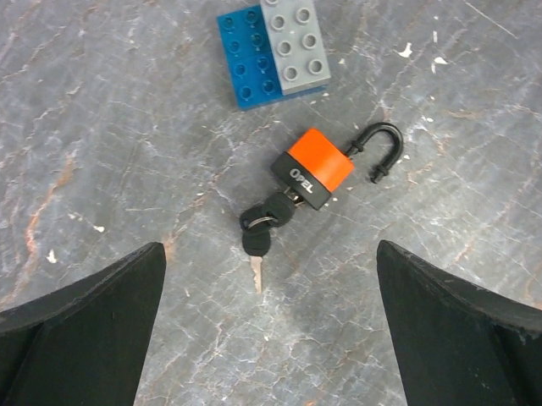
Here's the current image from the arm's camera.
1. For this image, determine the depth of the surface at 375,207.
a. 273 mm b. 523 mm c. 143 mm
a
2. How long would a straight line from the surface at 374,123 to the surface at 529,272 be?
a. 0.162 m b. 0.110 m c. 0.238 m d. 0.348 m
a
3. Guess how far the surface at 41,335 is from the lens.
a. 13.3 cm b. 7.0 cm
b
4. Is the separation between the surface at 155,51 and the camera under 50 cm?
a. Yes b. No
a
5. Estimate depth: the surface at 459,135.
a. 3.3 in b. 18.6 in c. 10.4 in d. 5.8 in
c
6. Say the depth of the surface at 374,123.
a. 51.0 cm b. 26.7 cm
b
